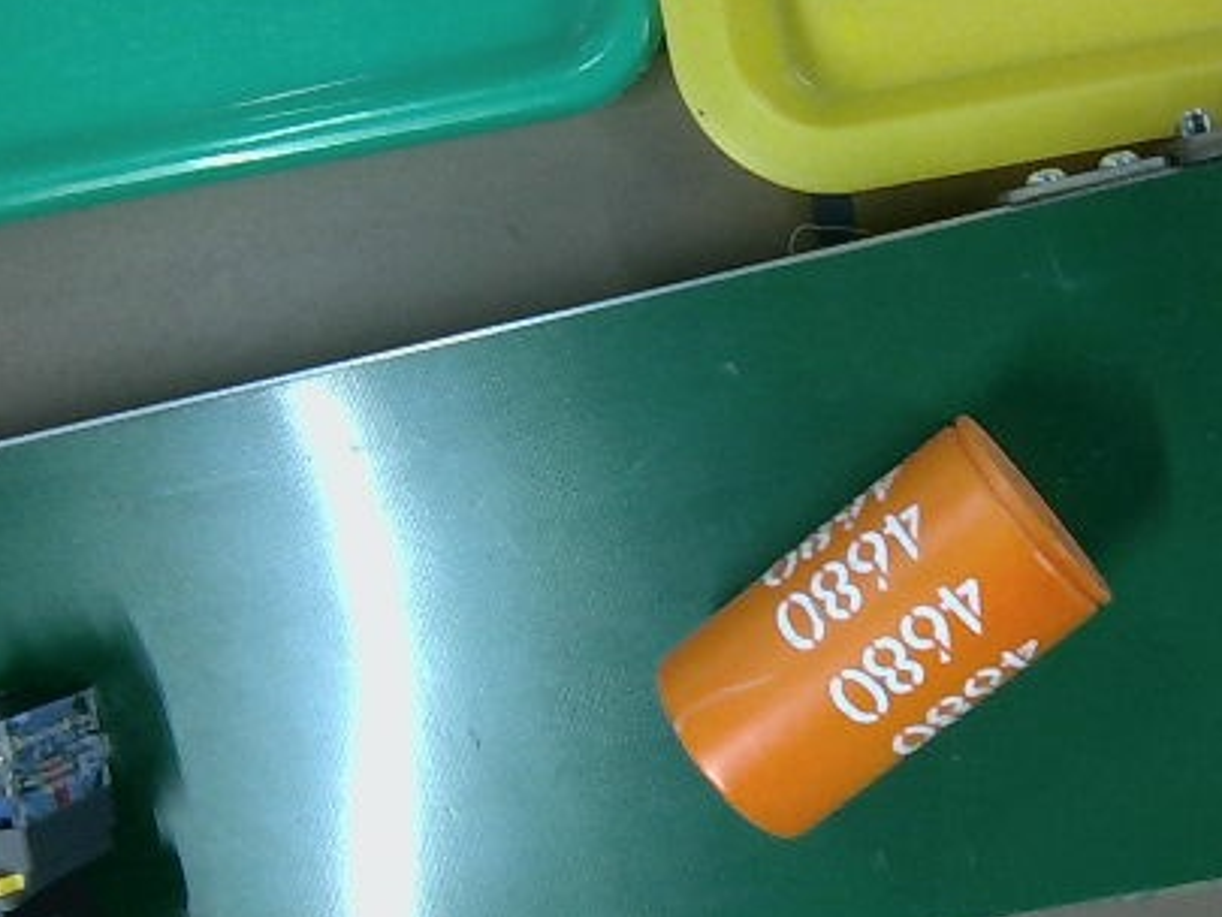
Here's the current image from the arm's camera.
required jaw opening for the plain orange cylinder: 4 cm.
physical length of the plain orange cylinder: 8 cm.
